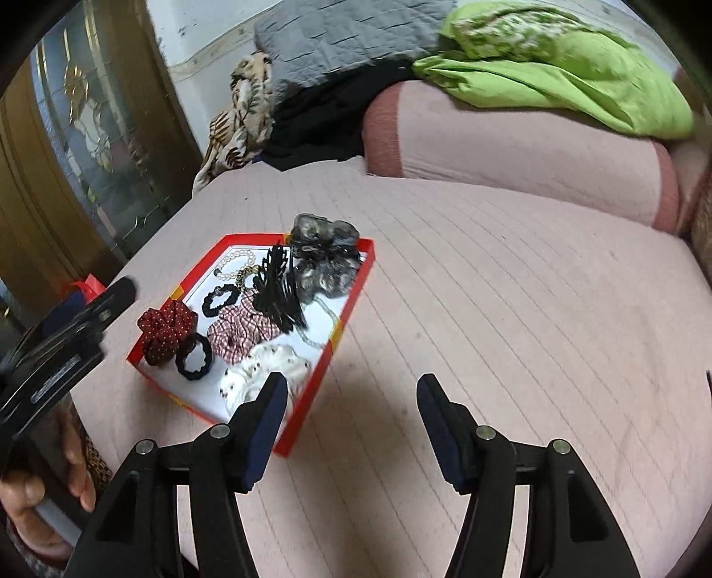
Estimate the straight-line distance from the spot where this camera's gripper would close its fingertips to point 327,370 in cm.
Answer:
13.5

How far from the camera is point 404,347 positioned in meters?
0.26

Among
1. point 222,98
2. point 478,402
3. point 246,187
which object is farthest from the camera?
point 222,98

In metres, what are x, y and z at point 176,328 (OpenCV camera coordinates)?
(-0.215, 0.026, 0.287)

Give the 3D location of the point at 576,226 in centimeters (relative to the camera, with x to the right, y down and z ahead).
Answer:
(37.4, -13.3, 32.7)

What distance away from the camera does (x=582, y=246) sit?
11.65 inches

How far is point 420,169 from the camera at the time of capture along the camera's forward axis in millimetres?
513

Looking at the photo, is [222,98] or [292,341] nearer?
[292,341]

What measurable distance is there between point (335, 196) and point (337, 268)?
0.859 feet

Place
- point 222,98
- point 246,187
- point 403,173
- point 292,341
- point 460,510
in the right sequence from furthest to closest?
1. point 222,98
2. point 246,187
3. point 403,173
4. point 292,341
5. point 460,510

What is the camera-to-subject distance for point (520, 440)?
0.18 m

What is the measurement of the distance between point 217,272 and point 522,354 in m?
0.42

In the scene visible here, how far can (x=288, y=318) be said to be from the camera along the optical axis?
0.28m

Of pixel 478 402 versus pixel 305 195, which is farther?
pixel 305 195

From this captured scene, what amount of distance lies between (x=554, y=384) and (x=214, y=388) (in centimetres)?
34.2

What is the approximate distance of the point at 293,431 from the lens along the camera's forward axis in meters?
0.21

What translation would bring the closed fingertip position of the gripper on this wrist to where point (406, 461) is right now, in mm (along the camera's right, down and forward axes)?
(42, 86, 60)

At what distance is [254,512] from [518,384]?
26.0cm

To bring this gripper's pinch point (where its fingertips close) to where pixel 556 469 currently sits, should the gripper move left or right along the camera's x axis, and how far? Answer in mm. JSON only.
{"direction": "right", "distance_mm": 58}

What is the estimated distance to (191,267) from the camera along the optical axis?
435mm

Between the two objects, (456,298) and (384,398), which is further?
(456,298)

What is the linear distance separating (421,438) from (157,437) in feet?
0.92

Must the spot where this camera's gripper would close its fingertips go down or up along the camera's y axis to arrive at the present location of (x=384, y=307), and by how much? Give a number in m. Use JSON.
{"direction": "up", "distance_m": 0.036}

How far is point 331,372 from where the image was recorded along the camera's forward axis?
0.26 m

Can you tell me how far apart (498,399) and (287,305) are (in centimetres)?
23.0

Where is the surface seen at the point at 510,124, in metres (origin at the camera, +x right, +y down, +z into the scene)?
(0.305, -0.351, 0.371)

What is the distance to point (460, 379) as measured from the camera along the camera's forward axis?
0.23m
